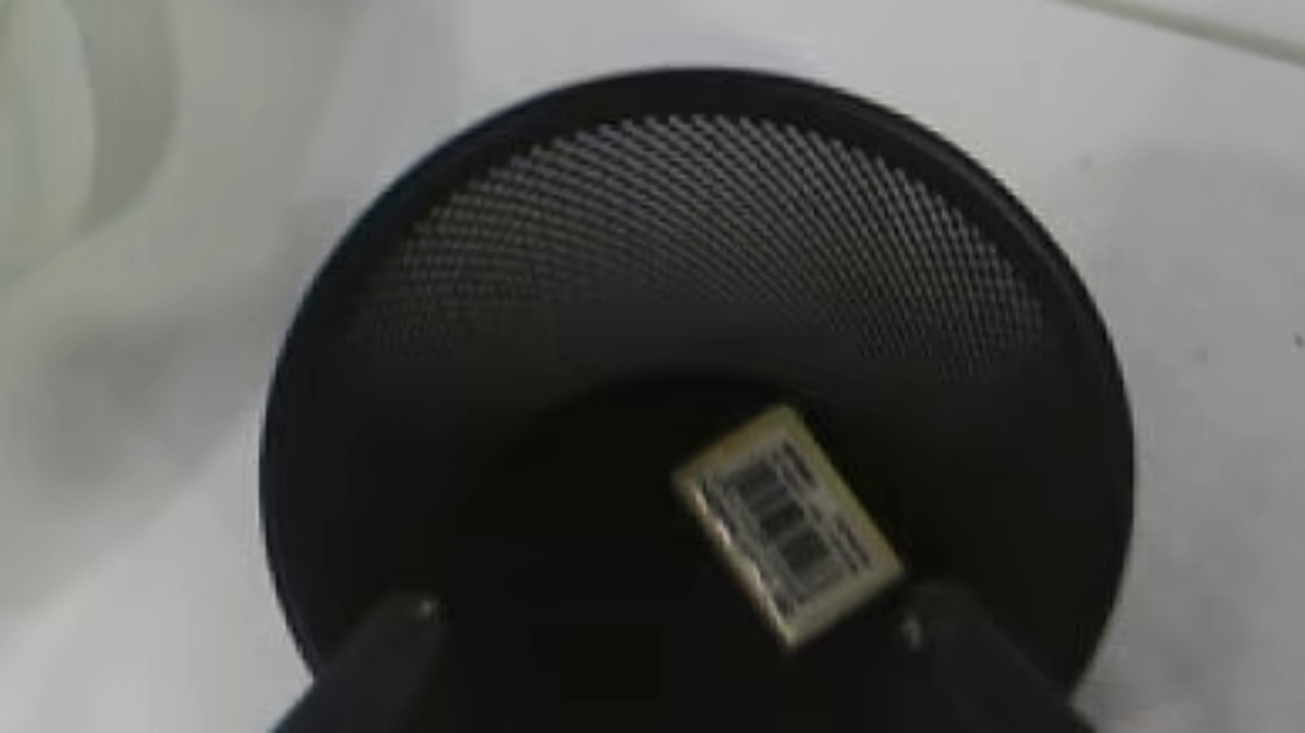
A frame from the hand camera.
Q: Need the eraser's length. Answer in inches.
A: 1.3
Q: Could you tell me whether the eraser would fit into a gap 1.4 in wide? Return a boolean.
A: true
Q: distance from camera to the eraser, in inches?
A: 9.7
